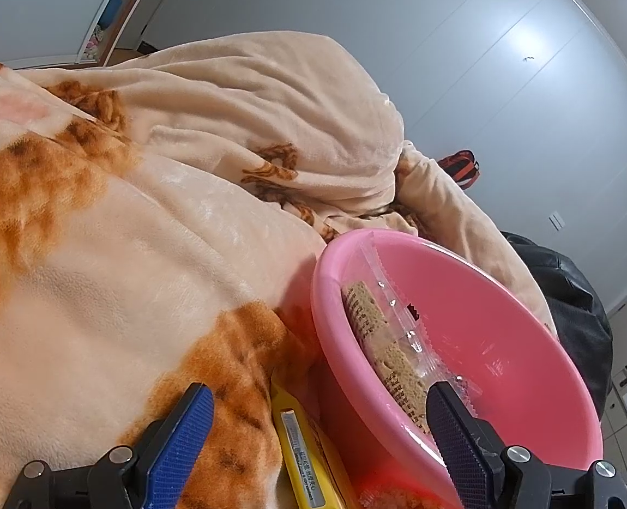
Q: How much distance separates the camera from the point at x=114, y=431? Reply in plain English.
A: I'd estimate 81 millimeters.
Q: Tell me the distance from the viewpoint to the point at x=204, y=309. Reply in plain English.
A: It's roughly 145 millimeters from the lens.
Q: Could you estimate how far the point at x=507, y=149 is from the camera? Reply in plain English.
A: About 2239 millimeters.
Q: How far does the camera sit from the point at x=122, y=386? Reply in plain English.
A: I'd say 92 millimeters.
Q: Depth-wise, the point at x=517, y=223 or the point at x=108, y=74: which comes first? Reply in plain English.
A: The point at x=108, y=74 is closest.
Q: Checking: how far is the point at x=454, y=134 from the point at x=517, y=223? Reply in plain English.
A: Estimated: 914 millimeters.
